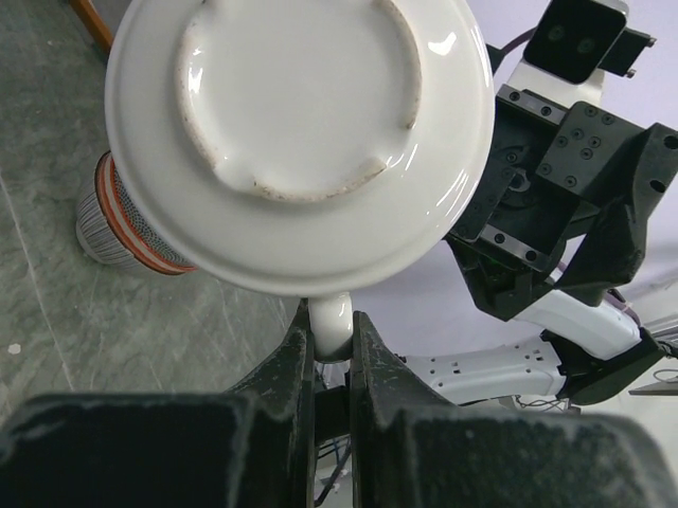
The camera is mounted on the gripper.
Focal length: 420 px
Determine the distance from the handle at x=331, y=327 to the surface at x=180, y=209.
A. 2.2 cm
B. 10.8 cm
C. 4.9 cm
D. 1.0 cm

C

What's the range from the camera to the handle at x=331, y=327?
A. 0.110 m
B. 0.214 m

A

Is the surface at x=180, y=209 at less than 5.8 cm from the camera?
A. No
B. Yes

A

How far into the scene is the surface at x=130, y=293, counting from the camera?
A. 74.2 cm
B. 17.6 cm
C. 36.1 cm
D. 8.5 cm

C

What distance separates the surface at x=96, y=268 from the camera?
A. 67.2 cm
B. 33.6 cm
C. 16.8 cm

B

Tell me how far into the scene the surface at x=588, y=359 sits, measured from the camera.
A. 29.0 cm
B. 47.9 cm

B

